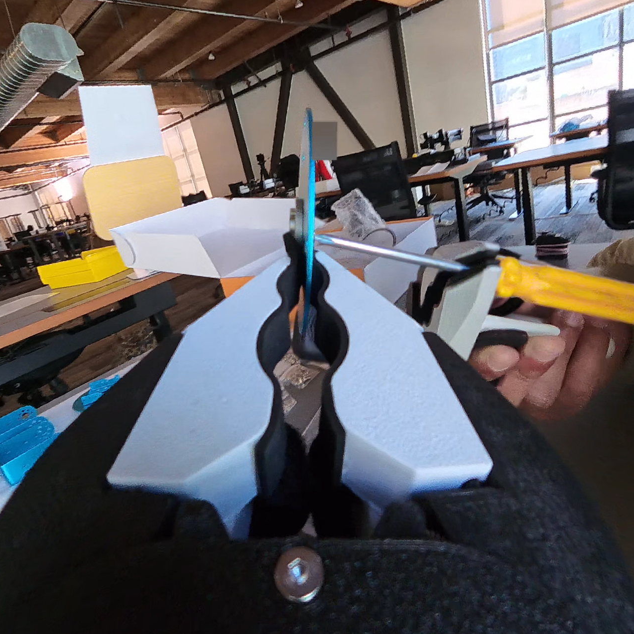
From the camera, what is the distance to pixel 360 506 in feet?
0.82

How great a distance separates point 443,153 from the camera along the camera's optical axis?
2.89 m

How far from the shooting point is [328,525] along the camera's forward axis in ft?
0.76

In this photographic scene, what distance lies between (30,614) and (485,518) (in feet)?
0.20

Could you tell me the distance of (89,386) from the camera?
61.4 centimetres

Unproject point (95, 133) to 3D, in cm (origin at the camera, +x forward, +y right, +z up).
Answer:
(115.1, -66.1, 55.0)

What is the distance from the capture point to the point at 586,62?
4.82m

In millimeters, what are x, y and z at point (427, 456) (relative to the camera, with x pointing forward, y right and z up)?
(70, 19, -23)

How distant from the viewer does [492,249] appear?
0.15m

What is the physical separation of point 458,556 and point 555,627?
0.037ft

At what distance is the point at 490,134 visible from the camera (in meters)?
4.46

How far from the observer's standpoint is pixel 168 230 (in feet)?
3.13

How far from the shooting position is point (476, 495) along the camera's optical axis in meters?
0.07

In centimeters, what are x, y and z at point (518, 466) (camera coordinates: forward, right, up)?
(6.9, 3.3, -2.4)

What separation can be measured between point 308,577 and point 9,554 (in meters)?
0.04
